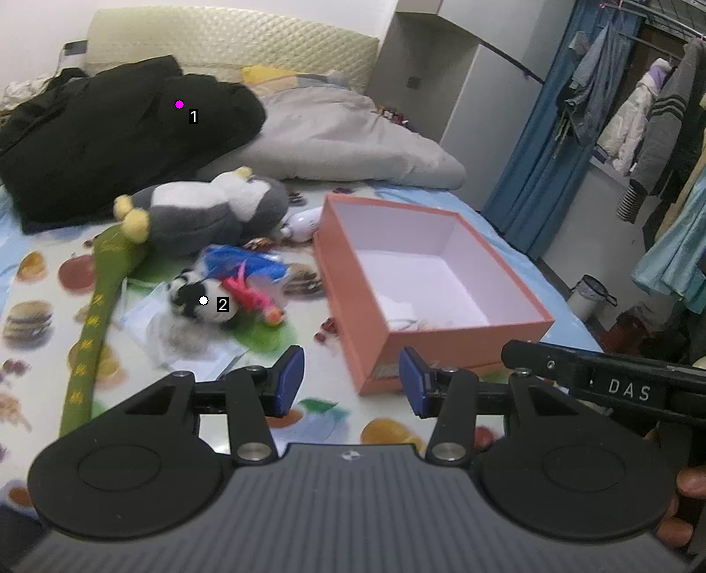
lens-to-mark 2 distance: 38 centimetres
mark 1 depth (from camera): 56 centimetres
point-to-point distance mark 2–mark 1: 47 centimetres
